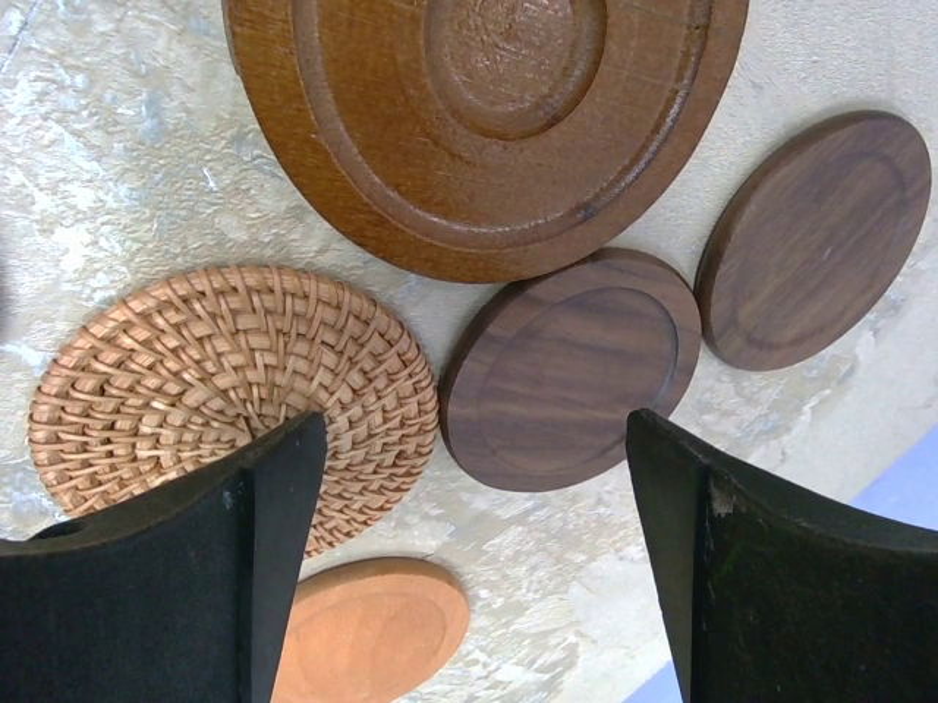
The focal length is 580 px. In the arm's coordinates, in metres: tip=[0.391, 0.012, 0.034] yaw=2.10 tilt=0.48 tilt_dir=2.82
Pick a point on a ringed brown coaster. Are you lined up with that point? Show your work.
Ringed brown coaster: pixel (213, 355)
Where the gripper would land: (454, 387)
Error right in the image ~ -0.058 m
Error up in the image ~ 0.024 m
Image right, in the arm's axes = (cos(yaw), sin(yaw)) = (cos(2.10), sin(2.10)) = (-0.505, 0.863)
Image up, in the arm's axes = (-sin(yaw), cos(yaw)) = (-0.863, -0.505)
Move = error right * image right + error up * image up = -0.058 * (-0.505, 0.863) + 0.024 * (-0.863, -0.505) = (0.009, -0.062) m
Goal = tip + move = (0.391, 0.012) + (0.009, -0.062) = (0.400, -0.050) m
Distance to move = sqrt(0.009**2 + (-0.062)**2) = 0.063 m
Lined up (within 0.02 m)? 0.063 >= 0.02, so no
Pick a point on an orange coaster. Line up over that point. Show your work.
Orange coaster: pixel (375, 626)
Where the gripper would land: (454, 387)
Error right in the image ~ -0.033 m
Error up in the image ~ -0.104 m
Image right, in the arm's axes = (cos(yaw), sin(yaw)) = (cos(2.10), sin(2.10)) = (-0.505, 0.863)
Image up, in the arm's axes = (-sin(yaw), cos(yaw)) = (-0.863, -0.505)
Move = error right * image right + error up * image up = -0.033 * (-0.505, 0.863) + (-0.104) * (-0.863, -0.505) = (0.106, 0.024) m
Goal = tip + move = (0.391, 0.012) + (0.106, 0.024) = (0.497, 0.036) m
Distance to move = sqrt(0.106**2 + 0.024**2) = 0.109 m
Already lined up (within 0.02 m)? 0.109 >= 0.02, so no
